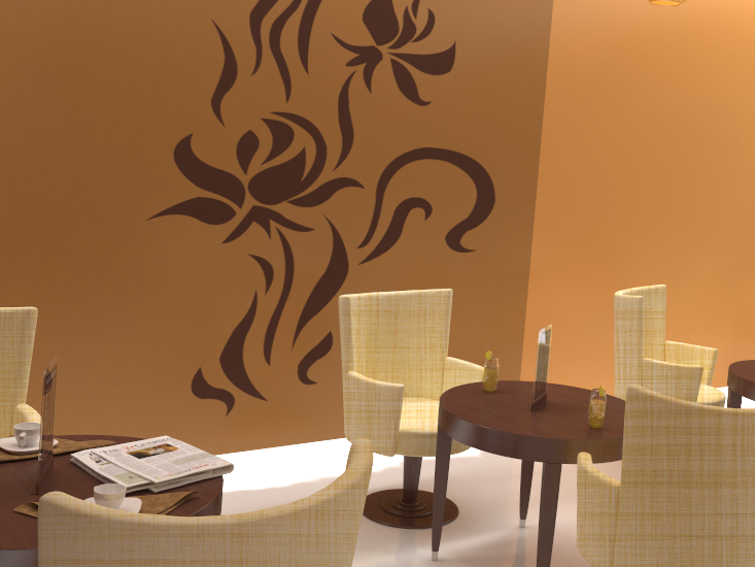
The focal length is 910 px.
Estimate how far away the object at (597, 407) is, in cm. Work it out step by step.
Opposite edges: (599, 386), (594, 428)
True span: about 16.7 cm
Apparent span = sqrt((599 - 594)^2 + (428 - 386)^2) = 42 px
Depth = focal length * true span / apparent span = 910 * 16.7 / 42 = 361.8 cm
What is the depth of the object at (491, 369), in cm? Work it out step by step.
Opposite edges: (492, 352), (487, 392)
True span: about 17.4 cm
Apparent span = sqrt((492 - 487)^2 + (392 - 352)^2) = 40 px
Depth = focal length * true span / apparent span = 910 * 17.4 / 40 = 395.8 cm
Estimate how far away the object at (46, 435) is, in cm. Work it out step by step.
Opposite edges: (52, 361), (43, 494)
True span: about 37.3 cm
Apparent span = sqrt((52 - 43)^2 + (494 - 361)^2) = 133 px
Depth = focal length * true span / apparent span = 910 * 37.3 / 133 = 255.2 cm
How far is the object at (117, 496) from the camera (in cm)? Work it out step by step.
Opposite edges: (86, 498), (140, 510)
True span: about 14.3 cm
Apparent span = sqrt((140 - 86)^2 + (510 - 498)^2) = 55 px
Depth = focal length * true span / apparent span = 910 * 14.3 / 55 = 236.6 cm
